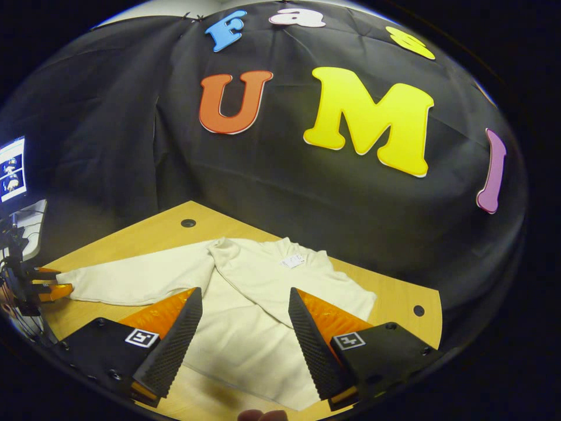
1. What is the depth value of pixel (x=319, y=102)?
about 44.7 centimetres
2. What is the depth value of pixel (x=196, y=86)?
about 56.6 centimetres
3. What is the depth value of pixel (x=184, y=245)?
about 49.9 centimetres
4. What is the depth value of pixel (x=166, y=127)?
about 66.1 centimetres
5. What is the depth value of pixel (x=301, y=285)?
about 44.4 centimetres
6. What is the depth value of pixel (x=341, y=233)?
about 56.5 centimetres
